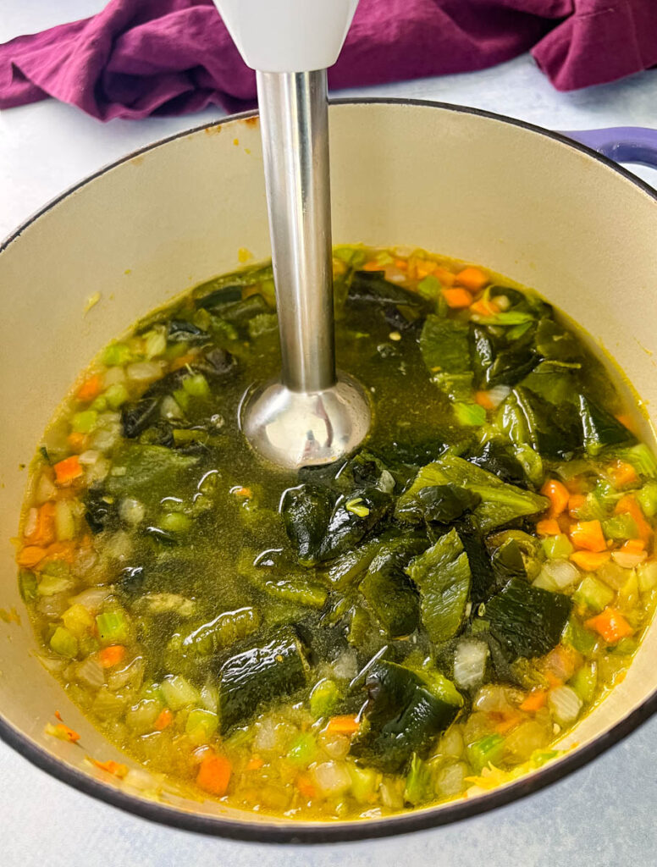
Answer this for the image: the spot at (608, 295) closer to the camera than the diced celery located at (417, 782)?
Nope

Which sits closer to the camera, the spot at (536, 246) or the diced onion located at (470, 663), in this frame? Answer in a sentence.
Out of the spot at (536, 246) and the diced onion located at (470, 663), closest to the camera is the diced onion located at (470, 663).

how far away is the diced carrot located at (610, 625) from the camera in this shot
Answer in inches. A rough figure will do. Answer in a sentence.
The camera is separated from the diced carrot located at (610, 625) by 18 in.

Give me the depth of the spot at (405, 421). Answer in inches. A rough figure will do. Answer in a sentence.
In this image, the depth of the spot at (405, 421) is roughly 21 in.

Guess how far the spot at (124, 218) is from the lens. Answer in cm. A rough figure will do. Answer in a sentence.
Relative to the camera, the spot at (124, 218) sits at a depth of 55 cm.

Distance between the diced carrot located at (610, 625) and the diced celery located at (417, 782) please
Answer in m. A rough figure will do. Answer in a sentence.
The direct distance between the diced carrot located at (610, 625) and the diced celery located at (417, 782) works out to 0.10 m.

